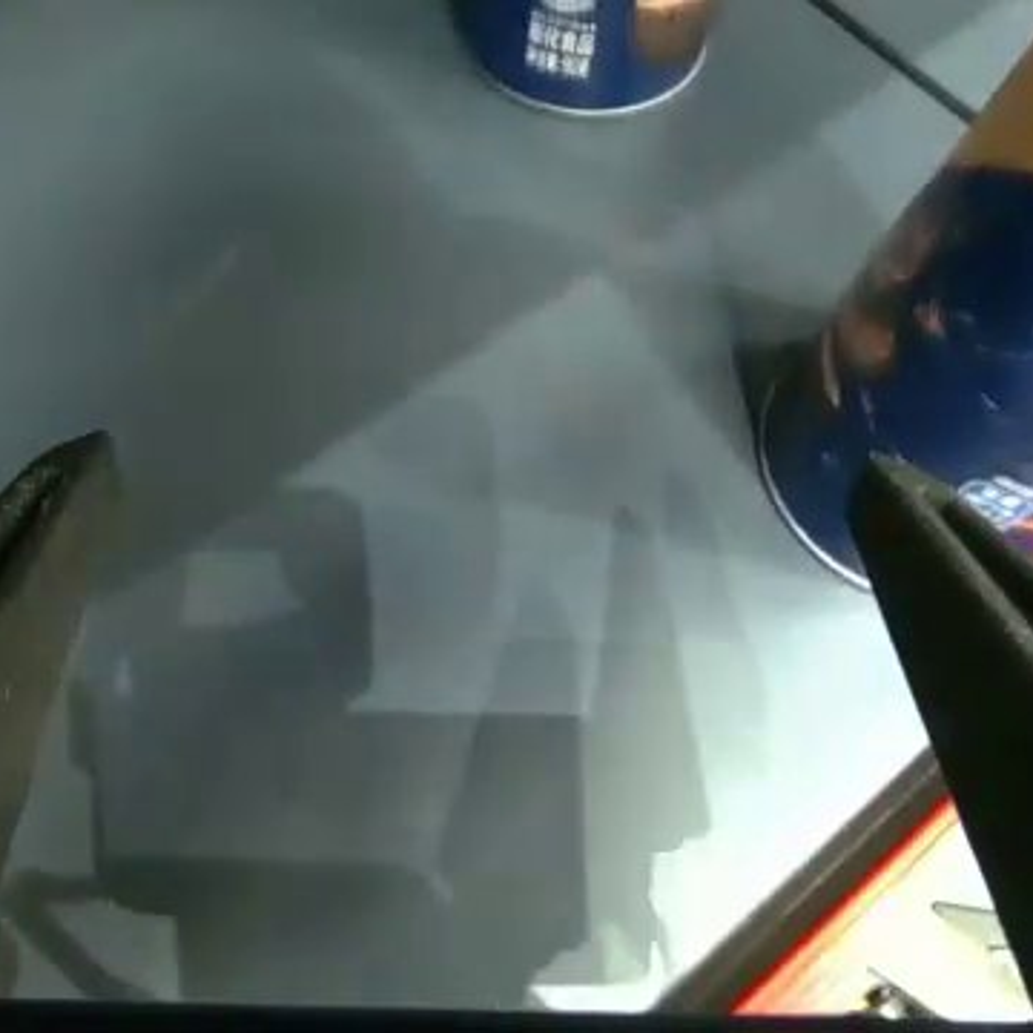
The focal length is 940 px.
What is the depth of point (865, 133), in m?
0.248
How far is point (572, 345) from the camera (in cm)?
21.9
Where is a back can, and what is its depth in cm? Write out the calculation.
Pixel: (578, 41)
Edges: (474, 57), (701, 57)
Span in pixels = 701 - 474 = 227 px
True span ≈ 5.8 cm
Distance = focal length × true span / span in pixels = 940 × 5.8 / 227 = 24.0 cm
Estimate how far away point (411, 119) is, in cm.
24.5
